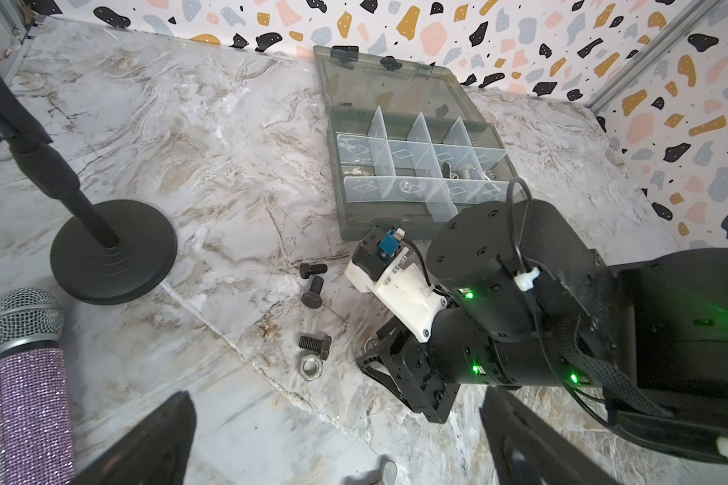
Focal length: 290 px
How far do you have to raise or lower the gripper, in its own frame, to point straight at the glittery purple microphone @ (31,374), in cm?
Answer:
10.8 cm down
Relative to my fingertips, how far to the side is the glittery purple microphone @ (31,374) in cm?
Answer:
24.8 cm to the left
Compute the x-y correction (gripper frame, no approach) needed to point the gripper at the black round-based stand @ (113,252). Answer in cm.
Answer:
23.6 cm to the left, 6.3 cm down
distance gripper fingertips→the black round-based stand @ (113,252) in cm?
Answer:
about 31.9 cm
